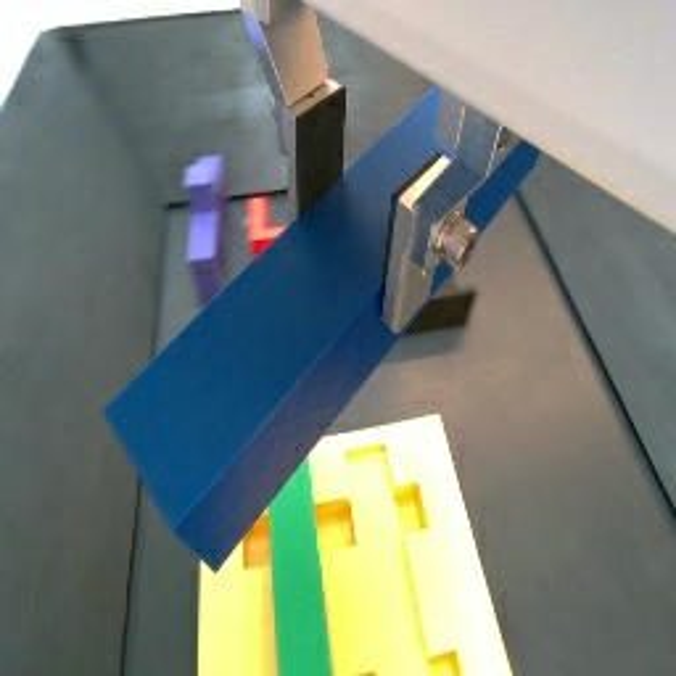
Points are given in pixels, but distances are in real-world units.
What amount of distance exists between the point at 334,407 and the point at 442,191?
0.075 m

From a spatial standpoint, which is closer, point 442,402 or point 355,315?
point 355,315

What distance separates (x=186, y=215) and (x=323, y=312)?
54.4 cm

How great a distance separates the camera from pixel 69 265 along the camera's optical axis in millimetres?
450

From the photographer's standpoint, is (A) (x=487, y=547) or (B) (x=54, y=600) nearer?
(B) (x=54, y=600)

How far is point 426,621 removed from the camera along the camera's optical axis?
1.054 feet

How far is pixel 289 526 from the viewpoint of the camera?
1.074 feet

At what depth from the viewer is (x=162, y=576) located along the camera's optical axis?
1.267ft

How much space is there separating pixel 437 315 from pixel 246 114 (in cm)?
35.8

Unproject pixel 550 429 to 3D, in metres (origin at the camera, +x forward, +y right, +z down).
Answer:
(0.458, 0.246, 0.074)

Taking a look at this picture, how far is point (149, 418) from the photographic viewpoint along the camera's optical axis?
0.128 metres

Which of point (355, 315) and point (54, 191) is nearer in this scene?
point (355, 315)

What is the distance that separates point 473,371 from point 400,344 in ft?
0.297

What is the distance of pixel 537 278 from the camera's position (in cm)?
56.3

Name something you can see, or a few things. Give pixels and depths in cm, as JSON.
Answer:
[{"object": "board", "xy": [463, 595], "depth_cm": 33.0}]

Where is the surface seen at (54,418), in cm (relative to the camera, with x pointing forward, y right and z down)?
(37.6, -25.3, 5.3)

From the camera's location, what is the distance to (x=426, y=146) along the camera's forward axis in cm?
18.3

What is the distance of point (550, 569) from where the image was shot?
390 millimetres
